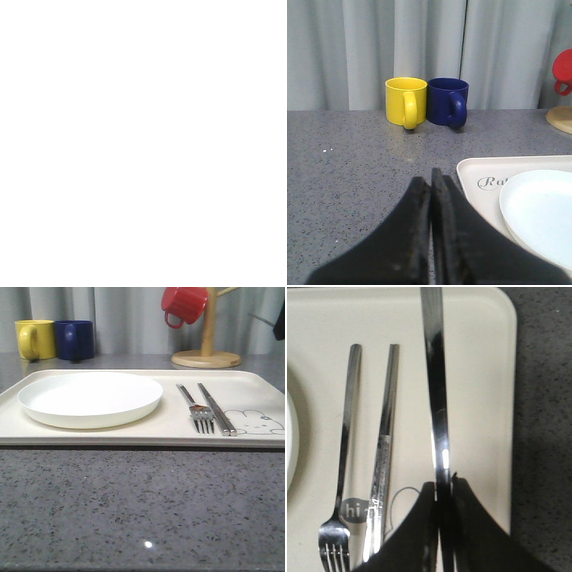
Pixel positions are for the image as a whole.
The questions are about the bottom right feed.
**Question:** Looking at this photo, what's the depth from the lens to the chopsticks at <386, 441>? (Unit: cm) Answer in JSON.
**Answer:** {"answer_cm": 23.0}

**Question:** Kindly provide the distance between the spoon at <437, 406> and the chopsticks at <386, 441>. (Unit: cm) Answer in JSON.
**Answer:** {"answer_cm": 14.4}

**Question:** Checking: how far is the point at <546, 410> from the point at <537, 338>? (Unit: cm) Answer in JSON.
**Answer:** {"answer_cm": 5.5}

